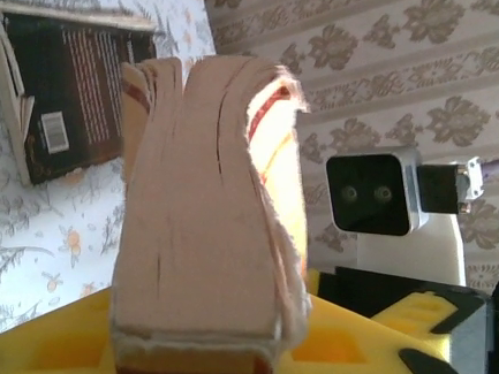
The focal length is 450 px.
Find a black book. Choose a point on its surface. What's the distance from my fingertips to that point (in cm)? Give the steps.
Where the fingertips would meet: pixel (194, 301), depth ≈ 9.4 cm
Black book: pixel (55, 59), depth ≈ 38.2 cm
Ahead = object depth - fingertip depth = 38.2 - 9.4 = 28.8 cm
Right of the fingertips ≈ -11.3 cm
Down from the fingertips ≈ -10.1 cm
Distance = √(ahead² + right² + down²) = √(28.8² + (-11.3)² + (-10.1)²) = 32.5 cm
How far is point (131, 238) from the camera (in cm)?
6.2
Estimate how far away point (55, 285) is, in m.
0.36
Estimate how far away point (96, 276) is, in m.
0.40
